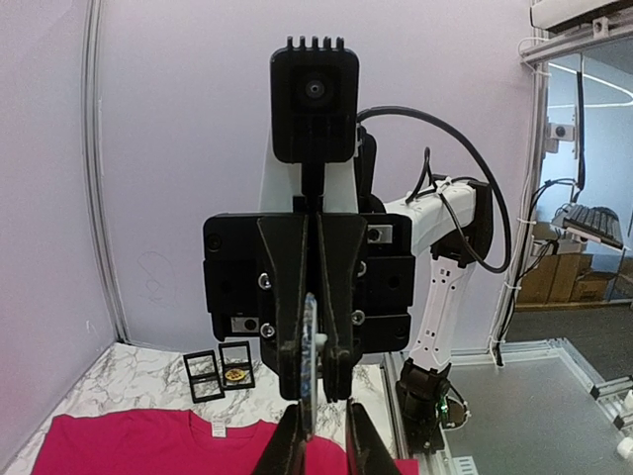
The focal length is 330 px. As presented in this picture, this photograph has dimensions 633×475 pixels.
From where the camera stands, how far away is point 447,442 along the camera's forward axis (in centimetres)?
51.6

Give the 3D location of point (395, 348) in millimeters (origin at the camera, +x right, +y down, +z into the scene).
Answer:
(37, 53, 161)

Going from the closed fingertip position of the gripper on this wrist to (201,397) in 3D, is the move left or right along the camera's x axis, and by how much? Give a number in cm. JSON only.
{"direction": "left", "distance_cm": 25.4}

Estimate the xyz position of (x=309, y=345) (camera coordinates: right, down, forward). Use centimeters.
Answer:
(-0.3, 2.5, 8.0)

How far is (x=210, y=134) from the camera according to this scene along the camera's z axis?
0.656 meters

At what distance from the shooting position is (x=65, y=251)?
60.8cm

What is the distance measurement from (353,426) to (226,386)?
668mm

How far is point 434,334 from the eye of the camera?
20.10 inches

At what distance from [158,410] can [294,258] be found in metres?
0.644

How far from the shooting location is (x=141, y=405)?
57.1cm

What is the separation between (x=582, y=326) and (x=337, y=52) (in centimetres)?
314.9

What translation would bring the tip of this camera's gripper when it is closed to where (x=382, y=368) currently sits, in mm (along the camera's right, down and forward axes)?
(140, 241, 651)

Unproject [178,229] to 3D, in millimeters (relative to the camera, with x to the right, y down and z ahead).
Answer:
(-335, -35, 726)

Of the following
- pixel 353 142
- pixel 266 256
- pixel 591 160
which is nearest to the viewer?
pixel 266 256

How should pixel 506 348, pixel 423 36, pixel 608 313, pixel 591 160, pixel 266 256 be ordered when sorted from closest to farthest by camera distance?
pixel 266 256 → pixel 423 36 → pixel 506 348 → pixel 591 160 → pixel 608 313

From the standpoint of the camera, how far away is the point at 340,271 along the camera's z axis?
0.340ft

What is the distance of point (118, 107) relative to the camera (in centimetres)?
64.0

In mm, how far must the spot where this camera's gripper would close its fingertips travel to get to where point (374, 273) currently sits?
84

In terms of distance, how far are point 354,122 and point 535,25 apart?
559mm

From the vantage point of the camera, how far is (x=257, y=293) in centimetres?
13.8

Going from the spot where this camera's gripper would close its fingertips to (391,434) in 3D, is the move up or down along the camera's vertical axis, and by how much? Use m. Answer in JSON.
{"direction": "down", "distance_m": 0.299}

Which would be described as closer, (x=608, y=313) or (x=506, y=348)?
(x=506, y=348)

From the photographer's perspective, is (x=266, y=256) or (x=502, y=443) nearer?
(x=266, y=256)

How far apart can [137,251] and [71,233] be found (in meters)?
0.179

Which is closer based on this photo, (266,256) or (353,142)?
(266,256)

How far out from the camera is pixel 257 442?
0.513m

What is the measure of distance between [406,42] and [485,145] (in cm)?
26.9
